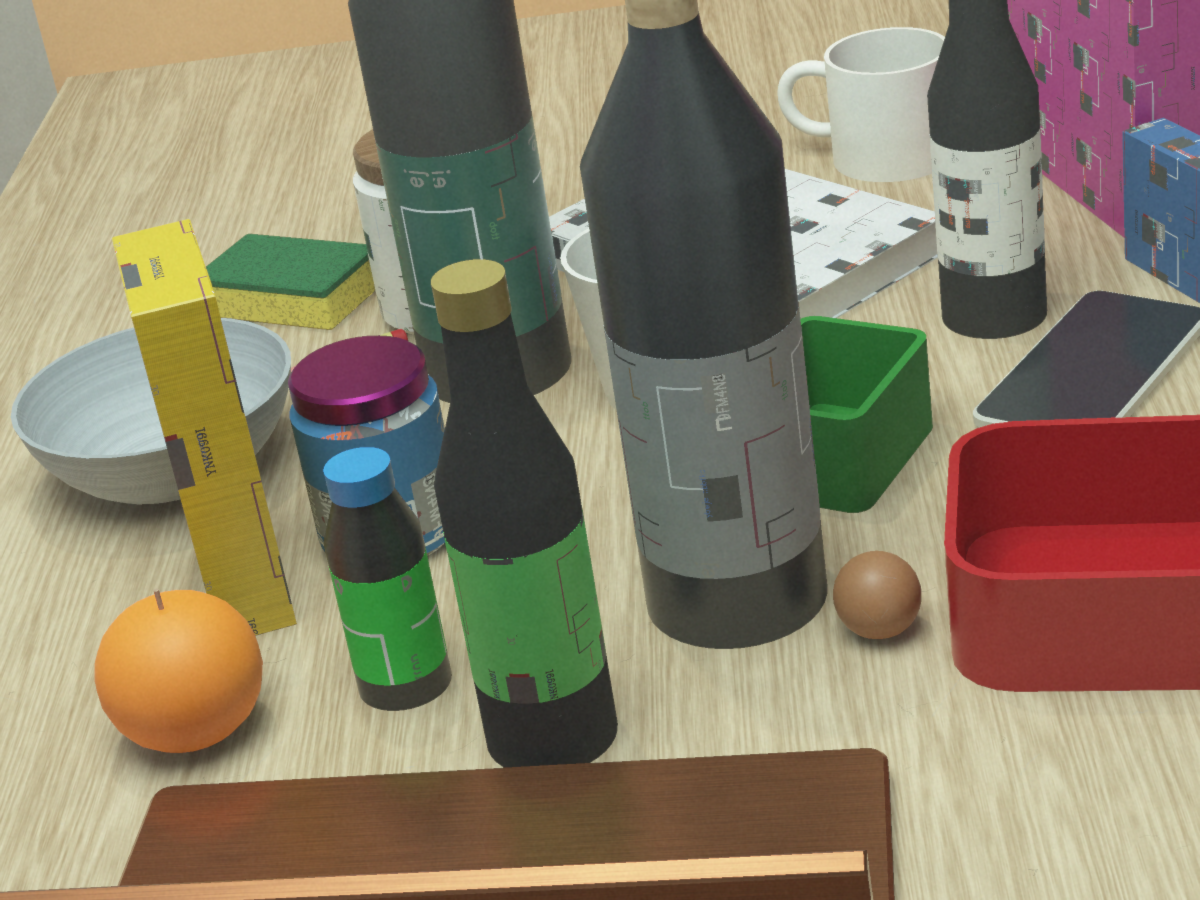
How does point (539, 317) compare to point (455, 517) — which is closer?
point (455, 517)

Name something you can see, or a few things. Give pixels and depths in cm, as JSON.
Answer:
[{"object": "box", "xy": [204, 421], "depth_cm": 105.3}, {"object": "bottle", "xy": [383, 584], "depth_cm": 101.1}]

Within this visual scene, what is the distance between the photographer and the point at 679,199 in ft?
3.070

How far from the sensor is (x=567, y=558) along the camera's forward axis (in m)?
0.944

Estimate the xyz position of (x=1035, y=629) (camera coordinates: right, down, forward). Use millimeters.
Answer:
(189, 78, 977)

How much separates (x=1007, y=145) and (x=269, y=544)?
45.0 cm

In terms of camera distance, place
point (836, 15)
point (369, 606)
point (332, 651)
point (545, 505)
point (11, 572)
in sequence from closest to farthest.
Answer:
1. point (545, 505)
2. point (369, 606)
3. point (332, 651)
4. point (11, 572)
5. point (836, 15)

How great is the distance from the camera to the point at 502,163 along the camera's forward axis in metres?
1.219

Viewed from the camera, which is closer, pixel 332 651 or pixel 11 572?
pixel 332 651

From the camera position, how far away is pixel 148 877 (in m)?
0.949

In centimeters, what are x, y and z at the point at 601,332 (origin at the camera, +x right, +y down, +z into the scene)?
(0.1, -6.4, 122.4)

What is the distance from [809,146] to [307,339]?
1.254ft

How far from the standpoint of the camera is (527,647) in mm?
955

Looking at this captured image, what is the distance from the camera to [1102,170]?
1.360 meters

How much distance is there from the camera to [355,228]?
152.4 cm

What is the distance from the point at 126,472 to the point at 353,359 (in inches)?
5.74

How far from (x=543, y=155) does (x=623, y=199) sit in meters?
0.653

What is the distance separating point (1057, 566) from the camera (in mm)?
1069
